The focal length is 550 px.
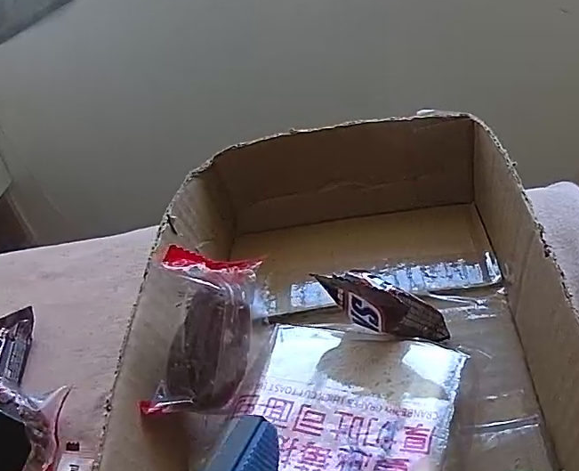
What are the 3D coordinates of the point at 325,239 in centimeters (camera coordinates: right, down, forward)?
(2.2, 0.2, 33.3)

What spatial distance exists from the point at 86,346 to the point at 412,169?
0.228 metres

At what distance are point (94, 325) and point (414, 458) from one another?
23.9cm

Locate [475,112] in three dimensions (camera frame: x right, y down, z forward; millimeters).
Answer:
(250, -174, 714)

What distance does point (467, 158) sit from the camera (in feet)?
1.011

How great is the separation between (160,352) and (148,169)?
0.648 m

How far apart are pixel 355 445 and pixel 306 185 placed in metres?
0.190

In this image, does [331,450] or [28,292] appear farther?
[28,292]

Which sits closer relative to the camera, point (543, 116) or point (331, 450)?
point (331, 450)

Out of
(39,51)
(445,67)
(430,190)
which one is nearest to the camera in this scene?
(430,190)

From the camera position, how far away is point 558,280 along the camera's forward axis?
0.186 metres

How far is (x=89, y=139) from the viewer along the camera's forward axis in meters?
0.823

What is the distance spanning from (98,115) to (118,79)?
0.071m

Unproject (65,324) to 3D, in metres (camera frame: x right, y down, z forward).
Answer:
(-0.155, 0.055, 0.348)

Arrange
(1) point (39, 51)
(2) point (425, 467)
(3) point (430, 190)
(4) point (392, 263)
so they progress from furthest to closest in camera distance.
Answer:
(1) point (39, 51)
(3) point (430, 190)
(4) point (392, 263)
(2) point (425, 467)

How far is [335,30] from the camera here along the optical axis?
0.675m

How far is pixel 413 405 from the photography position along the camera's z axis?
18.9 centimetres

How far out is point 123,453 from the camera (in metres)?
0.189

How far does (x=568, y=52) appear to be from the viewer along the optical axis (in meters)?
0.635

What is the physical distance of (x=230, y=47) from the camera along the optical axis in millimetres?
707

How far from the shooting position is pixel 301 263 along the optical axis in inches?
12.65

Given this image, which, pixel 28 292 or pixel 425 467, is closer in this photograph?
pixel 425 467

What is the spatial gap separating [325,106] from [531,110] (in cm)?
28.8
